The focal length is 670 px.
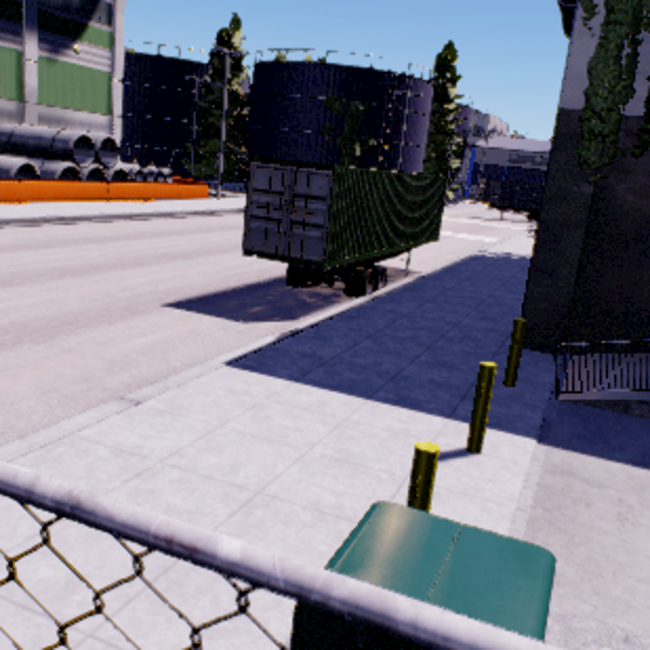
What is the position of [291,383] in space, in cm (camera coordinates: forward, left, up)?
(1055, 53, -93)

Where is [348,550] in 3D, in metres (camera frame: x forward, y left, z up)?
(4.27, -0.15, -1.43)

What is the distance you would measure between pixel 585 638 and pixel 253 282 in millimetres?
15561

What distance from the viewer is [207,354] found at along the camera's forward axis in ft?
41.0

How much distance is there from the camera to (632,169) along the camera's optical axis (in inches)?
527

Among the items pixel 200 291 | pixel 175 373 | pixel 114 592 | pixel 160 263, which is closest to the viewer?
pixel 114 592

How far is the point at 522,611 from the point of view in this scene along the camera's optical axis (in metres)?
3.83

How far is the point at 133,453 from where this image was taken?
7.65 m

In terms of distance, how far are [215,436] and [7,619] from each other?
366cm

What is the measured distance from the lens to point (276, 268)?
75.2 ft

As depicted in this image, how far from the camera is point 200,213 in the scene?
3774 centimetres

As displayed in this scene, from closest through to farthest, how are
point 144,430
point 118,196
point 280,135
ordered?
point 144,430
point 118,196
point 280,135

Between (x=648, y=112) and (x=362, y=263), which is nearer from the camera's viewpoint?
(x=648, y=112)

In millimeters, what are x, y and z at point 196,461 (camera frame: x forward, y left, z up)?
(7612, 1447, -1545)

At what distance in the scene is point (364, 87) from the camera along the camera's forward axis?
62.1 m

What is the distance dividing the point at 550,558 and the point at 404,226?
1756 centimetres

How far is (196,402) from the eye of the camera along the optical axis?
9.36 metres

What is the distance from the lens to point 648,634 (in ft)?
18.0

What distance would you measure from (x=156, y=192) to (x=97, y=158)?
380cm

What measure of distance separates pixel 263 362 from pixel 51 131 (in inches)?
1288

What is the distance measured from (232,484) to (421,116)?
6468cm

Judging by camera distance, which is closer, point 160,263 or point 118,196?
point 160,263

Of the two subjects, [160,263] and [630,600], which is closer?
[630,600]
